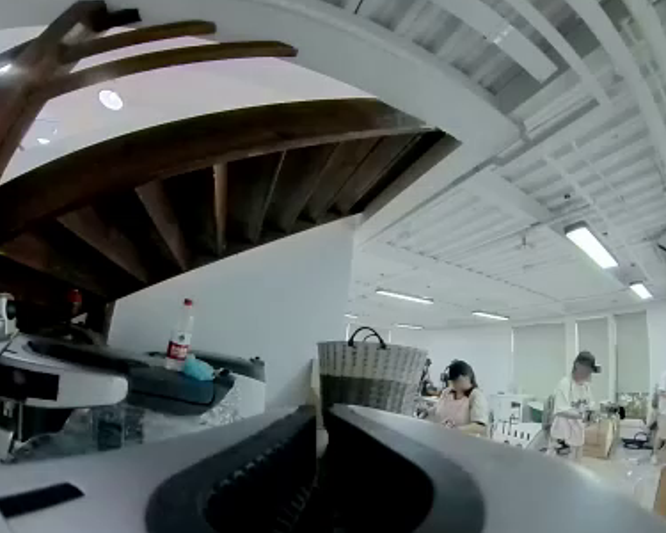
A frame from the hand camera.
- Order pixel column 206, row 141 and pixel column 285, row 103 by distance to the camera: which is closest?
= pixel column 206, row 141
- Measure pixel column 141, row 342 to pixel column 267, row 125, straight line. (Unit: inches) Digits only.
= 65.5
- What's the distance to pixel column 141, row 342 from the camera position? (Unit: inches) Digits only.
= 62.5
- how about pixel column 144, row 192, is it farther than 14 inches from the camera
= yes
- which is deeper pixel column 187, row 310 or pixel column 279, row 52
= pixel column 279, row 52
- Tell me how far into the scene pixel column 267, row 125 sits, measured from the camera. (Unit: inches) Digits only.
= 35.6
